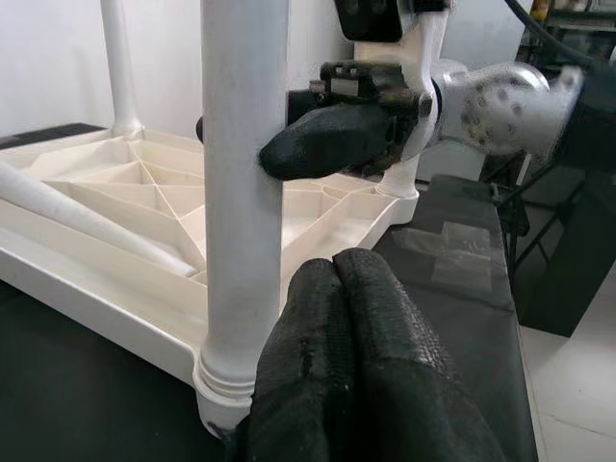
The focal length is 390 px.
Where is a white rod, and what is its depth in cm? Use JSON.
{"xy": [244, 33], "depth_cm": 13.1}
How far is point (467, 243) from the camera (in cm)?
44.7
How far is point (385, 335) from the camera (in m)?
0.062
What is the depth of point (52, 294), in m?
0.271
